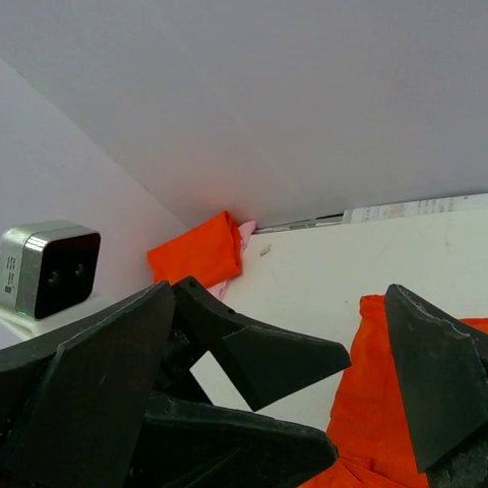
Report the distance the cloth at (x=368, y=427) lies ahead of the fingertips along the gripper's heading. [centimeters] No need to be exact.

~5 cm

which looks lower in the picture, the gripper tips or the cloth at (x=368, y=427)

The cloth at (x=368, y=427)

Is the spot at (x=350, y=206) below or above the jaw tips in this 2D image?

Above

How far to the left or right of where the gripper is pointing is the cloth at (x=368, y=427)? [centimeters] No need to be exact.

Right by 9 cm

